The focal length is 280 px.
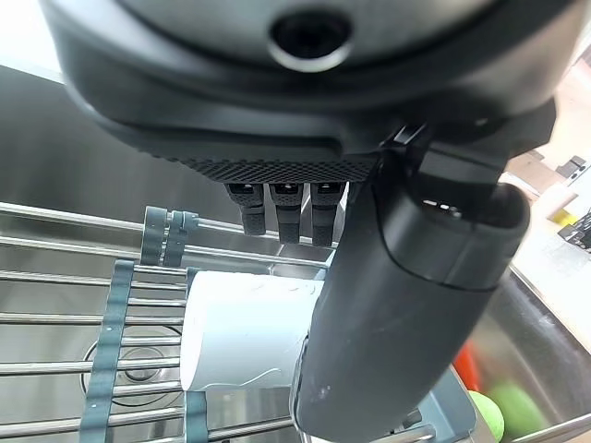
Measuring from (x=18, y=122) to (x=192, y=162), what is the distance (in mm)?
324

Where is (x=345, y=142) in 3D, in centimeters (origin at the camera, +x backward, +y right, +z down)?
(-6.1, 0.8, -2.0)

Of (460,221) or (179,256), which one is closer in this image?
(460,221)

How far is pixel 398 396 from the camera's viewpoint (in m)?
0.074

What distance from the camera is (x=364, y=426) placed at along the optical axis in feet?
0.278

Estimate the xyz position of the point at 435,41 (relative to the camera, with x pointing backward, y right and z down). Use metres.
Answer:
(-0.046, 0.021, -0.031)

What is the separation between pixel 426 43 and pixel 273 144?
0.111ft

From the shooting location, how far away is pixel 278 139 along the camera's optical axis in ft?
0.200

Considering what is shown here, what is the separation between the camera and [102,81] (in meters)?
0.050

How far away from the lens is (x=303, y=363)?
93 millimetres

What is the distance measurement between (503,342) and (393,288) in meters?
0.466

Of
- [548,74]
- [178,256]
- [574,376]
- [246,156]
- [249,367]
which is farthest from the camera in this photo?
[574,376]

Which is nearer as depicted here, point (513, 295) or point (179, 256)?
point (179, 256)

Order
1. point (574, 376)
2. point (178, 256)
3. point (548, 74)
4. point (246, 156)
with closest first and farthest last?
point (548, 74) < point (246, 156) < point (178, 256) < point (574, 376)

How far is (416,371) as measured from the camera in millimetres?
69

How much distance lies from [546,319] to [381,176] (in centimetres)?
44.9

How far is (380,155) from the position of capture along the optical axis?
0.064m

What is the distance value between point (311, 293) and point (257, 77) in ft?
0.480

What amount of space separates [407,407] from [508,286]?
0.440 meters

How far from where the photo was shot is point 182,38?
0.047 m

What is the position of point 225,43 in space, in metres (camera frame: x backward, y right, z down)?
(-0.047, -0.014, -0.032)

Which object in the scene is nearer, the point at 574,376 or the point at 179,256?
the point at 179,256

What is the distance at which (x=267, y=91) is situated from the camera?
0.170ft
